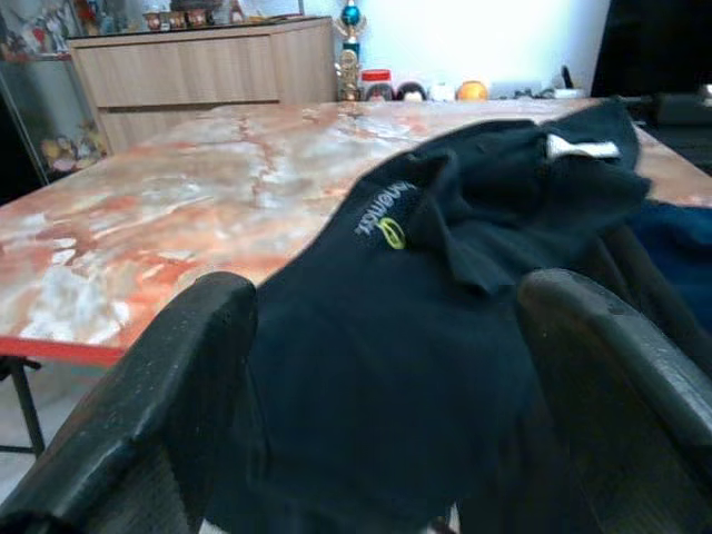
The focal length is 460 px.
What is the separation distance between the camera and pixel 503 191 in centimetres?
33.2

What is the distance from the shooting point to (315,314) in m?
0.267

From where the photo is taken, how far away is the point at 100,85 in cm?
124.4

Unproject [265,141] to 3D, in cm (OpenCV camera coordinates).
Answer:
(-16.4, -22.0, 78.9)

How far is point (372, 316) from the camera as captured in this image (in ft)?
0.857

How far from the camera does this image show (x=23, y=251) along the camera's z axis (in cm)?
46.4

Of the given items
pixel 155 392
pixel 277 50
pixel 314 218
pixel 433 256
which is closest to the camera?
pixel 155 392

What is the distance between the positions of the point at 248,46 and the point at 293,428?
109.6 cm

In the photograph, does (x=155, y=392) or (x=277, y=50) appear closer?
(x=155, y=392)

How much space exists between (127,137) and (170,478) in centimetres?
148.1

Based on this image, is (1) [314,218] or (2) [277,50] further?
(2) [277,50]

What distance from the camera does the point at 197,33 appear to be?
1.120m

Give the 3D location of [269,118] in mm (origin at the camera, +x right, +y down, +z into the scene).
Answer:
(-190, -318, 962)

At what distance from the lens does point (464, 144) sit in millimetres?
364

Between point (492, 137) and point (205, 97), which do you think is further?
point (205, 97)

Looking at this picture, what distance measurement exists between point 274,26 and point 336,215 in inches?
36.51

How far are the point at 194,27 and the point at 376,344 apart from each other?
119.7 centimetres

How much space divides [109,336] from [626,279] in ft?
1.133

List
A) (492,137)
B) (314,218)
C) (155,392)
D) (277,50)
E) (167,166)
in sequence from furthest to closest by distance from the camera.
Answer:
(277,50) > (167,166) > (314,218) > (492,137) > (155,392)

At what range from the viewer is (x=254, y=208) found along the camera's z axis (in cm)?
52.6

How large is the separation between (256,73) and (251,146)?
47.6 centimetres

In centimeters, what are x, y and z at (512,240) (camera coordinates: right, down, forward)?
(10.4, -1.9, 31.1)

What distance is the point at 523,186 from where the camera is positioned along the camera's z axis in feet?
1.071
